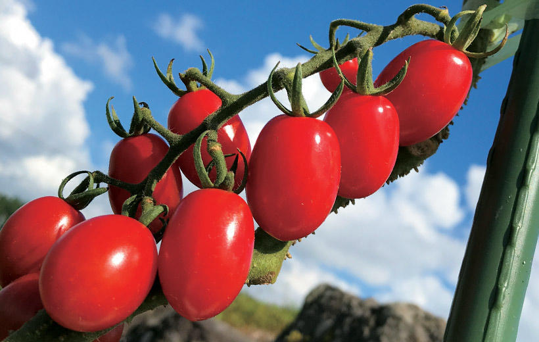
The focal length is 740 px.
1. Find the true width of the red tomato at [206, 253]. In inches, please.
1.0 inches
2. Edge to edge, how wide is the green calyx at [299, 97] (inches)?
0.8 inches
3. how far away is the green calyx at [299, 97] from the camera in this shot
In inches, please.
8.8 inches
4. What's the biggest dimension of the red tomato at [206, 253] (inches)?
1.5 inches
